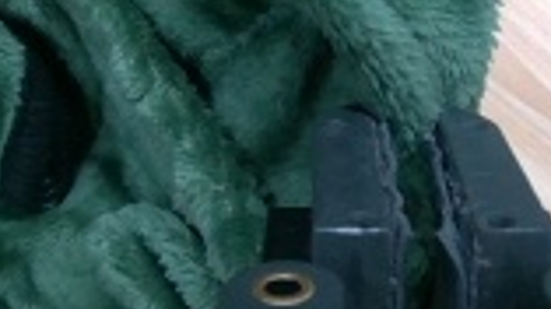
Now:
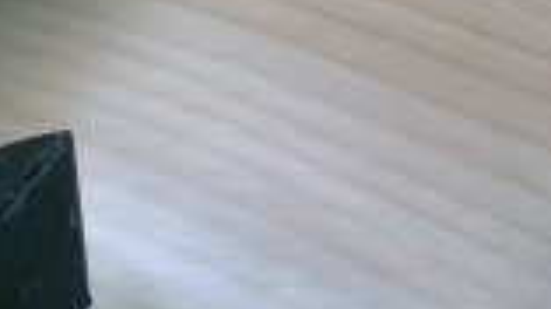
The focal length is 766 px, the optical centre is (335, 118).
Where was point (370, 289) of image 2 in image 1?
out of view
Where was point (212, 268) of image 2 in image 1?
out of view
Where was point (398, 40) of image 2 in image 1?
out of view
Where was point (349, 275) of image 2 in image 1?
out of view
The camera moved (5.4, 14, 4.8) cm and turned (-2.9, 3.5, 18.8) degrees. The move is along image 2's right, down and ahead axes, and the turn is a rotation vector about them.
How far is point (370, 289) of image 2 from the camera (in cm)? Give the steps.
Same point in image 1: out of view, so can't triangulate
Depth by eye ~ 11.2 cm
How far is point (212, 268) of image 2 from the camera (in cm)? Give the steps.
Same point in image 1: out of view, so can't triangulate
Depth by eye ~ 11.3 cm
